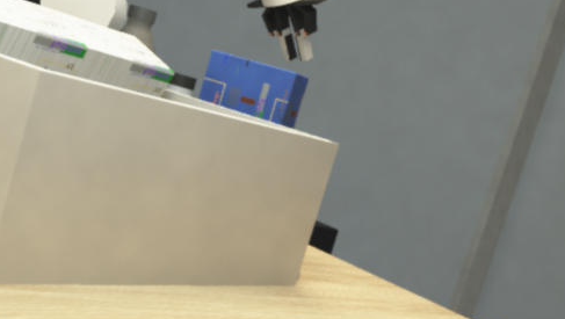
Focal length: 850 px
**Question:** please estimate depth for the spot at [204, 186]
In cm, please. Number only.
**Answer:** 56.5

**Question:** Range to the spot at [7, 31] in cm? Number only.
**Answer:** 60.3

**Question:** Tell me how far into the scene the spot at [145, 87] sits, measured from the camera. In cm, please. Number only.
**Answer:** 73.2

**Question:** So how far away from us is the spot at [2, 106] in this picture in cm? Number only.
**Answer:** 45.1

**Question:** which is nearer, the spot at [281, 282] or the spot at [168, 114]
**Answer:** spot at [168, 114]

